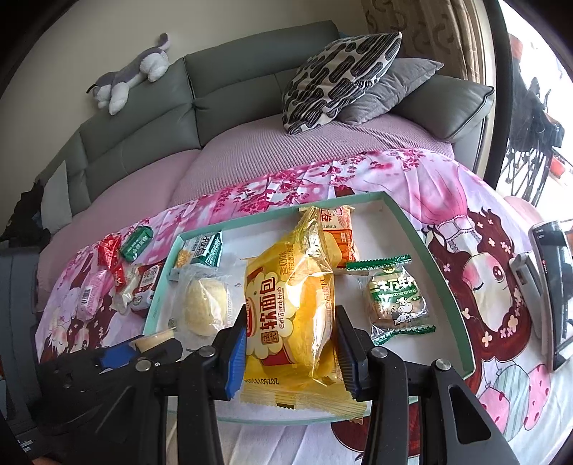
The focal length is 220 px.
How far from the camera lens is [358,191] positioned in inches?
12.21

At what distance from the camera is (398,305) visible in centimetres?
15.7

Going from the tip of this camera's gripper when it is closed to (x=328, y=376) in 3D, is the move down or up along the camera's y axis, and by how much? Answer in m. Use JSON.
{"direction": "down", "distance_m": 0.023}

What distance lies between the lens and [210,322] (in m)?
0.177

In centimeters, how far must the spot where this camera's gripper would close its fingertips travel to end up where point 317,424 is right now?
9.8

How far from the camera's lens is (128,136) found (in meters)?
0.779

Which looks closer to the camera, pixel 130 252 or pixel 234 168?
pixel 130 252

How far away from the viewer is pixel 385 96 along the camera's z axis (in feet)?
1.471

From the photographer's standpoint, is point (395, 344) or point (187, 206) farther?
point (187, 206)

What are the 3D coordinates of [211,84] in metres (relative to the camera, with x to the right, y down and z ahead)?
(-0.365, -0.780, 0.753)

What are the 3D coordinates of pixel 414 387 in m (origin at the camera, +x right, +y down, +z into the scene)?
(0.046, 0.050, 0.061)

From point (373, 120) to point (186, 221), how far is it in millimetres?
529

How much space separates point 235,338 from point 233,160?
19.41 inches

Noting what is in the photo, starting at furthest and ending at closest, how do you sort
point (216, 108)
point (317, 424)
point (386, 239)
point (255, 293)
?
point (216, 108)
point (386, 239)
point (317, 424)
point (255, 293)

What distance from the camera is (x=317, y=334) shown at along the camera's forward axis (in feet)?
0.309

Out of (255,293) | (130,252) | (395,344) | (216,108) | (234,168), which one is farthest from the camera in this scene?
(216,108)

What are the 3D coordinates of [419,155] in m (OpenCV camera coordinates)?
(0.259, -0.195, 0.356)

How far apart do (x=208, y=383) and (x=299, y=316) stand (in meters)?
0.049

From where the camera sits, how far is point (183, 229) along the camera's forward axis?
33.8 centimetres

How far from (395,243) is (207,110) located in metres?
0.952

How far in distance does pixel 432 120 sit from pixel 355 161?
333 mm

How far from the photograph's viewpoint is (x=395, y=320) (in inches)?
5.88

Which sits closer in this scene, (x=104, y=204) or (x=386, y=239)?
(x=386, y=239)

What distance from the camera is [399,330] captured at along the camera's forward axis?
6.09 inches

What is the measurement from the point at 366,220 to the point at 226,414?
260 millimetres

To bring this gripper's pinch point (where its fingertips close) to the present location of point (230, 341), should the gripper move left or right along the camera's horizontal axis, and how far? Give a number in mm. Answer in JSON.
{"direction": "left", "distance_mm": 26}

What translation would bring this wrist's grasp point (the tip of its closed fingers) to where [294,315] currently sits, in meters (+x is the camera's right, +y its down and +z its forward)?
(0.001, -0.009, -0.035)
